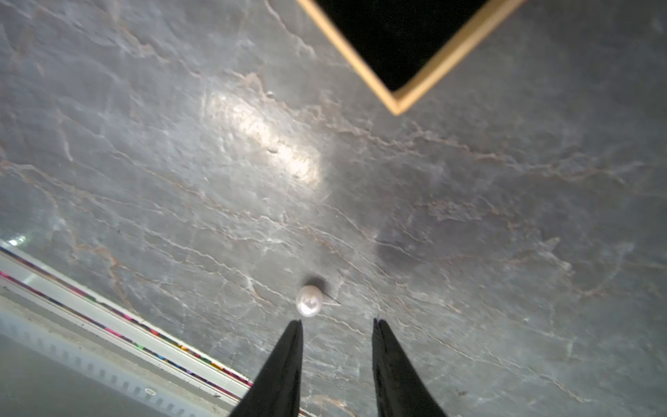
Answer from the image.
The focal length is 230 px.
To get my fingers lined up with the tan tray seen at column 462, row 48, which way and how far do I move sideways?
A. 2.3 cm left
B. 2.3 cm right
B. 2.3 cm right
